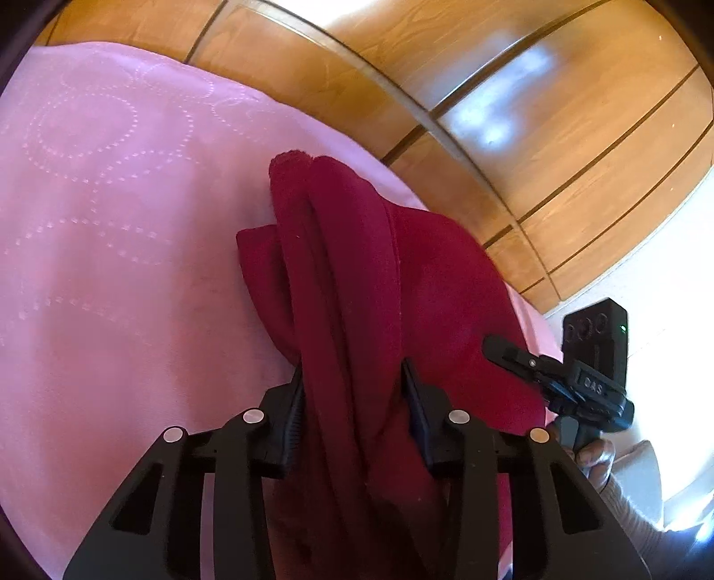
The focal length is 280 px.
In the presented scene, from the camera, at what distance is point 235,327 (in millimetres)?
126

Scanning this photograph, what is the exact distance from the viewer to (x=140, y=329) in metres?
0.090

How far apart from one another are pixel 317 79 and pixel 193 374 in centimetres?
43.0

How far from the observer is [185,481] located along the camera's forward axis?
5.2cm

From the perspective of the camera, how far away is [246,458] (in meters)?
0.058

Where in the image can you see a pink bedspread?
[116,232]

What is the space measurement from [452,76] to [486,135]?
5.72 inches

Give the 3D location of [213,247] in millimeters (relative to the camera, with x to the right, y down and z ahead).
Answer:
(-82, -28, 139)

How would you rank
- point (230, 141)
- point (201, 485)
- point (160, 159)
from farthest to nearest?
1. point (230, 141)
2. point (160, 159)
3. point (201, 485)

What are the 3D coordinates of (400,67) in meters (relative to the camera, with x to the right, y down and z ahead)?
(0.068, -0.365, 0.317)

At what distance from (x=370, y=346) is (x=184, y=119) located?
24.5 cm

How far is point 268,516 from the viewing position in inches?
3.42

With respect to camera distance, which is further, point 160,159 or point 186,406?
point 160,159

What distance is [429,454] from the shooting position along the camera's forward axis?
0.219 feet

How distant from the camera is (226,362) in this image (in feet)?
0.371

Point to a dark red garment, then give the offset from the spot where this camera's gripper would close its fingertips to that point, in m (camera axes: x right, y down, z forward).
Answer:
(353, 277), offset (-0.001, -0.043, -0.017)

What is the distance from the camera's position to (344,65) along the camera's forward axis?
0.308 metres

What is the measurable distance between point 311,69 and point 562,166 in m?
0.602

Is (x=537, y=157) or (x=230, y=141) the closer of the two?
(x=230, y=141)
